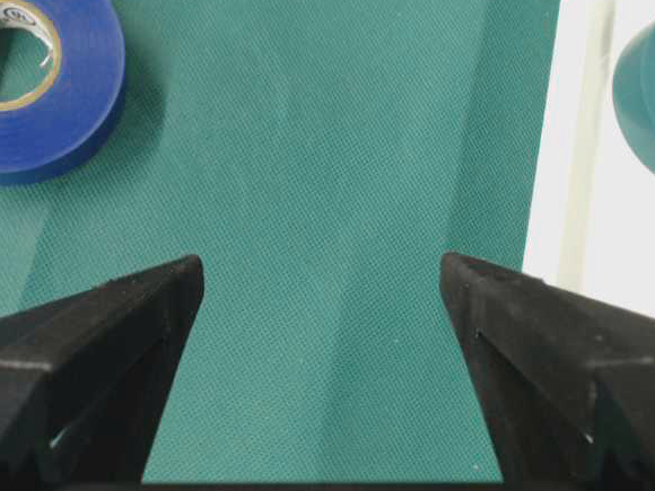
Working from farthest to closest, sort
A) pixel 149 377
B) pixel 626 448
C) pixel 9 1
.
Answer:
pixel 9 1
pixel 149 377
pixel 626 448

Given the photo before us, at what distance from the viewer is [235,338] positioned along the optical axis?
0.806 ft

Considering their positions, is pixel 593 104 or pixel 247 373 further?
pixel 593 104

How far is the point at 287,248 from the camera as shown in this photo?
0.830ft

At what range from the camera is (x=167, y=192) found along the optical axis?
249 millimetres

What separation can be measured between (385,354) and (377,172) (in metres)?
0.065

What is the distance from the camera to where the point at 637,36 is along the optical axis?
0.894 ft

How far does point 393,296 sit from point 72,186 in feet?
0.378

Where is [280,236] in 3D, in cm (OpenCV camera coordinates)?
(-1.6, -0.3, 25.3)

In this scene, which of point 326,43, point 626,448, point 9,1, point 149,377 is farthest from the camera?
point 326,43

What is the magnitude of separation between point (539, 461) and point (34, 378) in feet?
0.252

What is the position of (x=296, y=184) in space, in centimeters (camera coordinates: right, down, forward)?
(-1.1, -2.1, 25.7)

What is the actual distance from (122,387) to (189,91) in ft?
0.495

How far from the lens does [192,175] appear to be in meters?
0.252

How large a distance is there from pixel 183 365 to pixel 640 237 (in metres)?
0.172

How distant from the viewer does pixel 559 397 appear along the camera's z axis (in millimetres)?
96

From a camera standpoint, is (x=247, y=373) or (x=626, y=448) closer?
(x=626, y=448)

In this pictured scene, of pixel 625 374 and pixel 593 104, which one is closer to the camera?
pixel 625 374

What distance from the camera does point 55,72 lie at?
0.759 ft

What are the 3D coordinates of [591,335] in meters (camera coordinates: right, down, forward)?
(0.035, 0.012, 0.097)

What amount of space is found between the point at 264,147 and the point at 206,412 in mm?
93

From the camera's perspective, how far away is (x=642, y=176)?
10.93 inches

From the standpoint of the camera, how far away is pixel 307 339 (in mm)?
249
